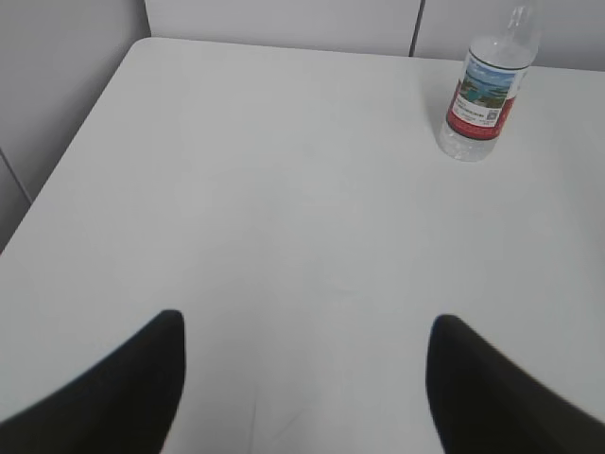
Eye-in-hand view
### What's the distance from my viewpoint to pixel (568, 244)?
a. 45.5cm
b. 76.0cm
a

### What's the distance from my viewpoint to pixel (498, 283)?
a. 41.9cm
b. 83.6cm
a

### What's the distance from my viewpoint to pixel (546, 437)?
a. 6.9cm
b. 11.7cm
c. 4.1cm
a

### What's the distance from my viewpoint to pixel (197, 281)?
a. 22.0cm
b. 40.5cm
b

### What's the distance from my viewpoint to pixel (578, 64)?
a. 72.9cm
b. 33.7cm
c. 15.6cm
a

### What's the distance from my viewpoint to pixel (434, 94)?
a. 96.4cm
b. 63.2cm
b

